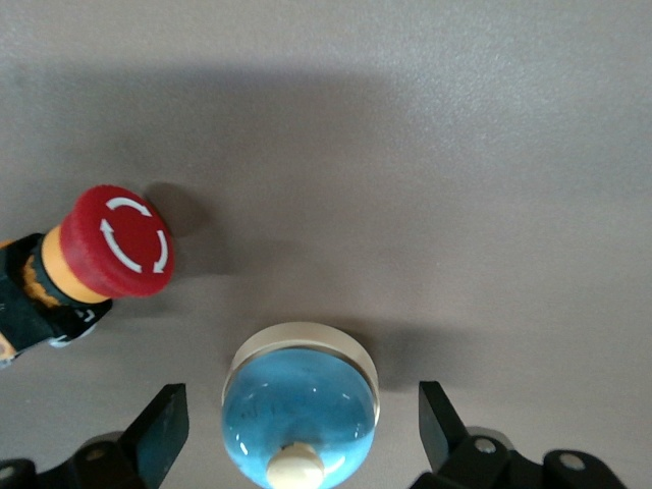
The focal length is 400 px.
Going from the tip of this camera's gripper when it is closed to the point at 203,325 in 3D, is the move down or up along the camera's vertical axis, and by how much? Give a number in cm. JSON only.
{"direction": "up", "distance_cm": 2.7}

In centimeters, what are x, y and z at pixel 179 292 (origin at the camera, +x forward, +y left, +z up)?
(15.5, 5.8, -1.8)

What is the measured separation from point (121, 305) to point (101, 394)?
0.157ft

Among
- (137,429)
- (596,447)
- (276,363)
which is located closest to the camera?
(137,429)

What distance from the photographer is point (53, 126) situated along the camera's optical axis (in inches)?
5.28

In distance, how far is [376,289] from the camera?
15.3cm

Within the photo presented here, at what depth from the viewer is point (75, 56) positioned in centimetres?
12.7

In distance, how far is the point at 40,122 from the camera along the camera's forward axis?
13.4cm

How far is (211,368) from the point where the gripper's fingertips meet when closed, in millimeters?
40

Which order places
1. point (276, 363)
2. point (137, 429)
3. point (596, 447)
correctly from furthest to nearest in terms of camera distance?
point (596, 447)
point (276, 363)
point (137, 429)

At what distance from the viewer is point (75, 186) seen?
0.141 metres

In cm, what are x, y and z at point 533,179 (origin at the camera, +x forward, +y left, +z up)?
(13.7, -7.2, 2.3)

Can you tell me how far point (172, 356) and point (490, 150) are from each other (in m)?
0.148

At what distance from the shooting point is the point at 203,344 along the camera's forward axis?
0.534ft

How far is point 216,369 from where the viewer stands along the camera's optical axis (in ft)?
0.548

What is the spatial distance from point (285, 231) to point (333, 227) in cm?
1.8

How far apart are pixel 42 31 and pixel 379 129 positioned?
11.2 centimetres

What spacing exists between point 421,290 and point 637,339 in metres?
0.091

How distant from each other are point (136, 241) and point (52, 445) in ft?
0.426

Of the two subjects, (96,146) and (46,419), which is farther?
(46,419)

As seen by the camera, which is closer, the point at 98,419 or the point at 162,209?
the point at 162,209

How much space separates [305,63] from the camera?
126 mm

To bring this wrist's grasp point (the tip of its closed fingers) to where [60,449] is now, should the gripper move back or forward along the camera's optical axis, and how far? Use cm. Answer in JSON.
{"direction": "forward", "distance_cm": 2.0}

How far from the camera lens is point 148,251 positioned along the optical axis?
0.130m

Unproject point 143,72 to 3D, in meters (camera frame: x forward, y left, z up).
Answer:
(0.128, 0.061, 0.057)

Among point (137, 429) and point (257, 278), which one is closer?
point (137, 429)

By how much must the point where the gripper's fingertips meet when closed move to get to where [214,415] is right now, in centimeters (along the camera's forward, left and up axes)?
(1.1, 4.0, -1.6)
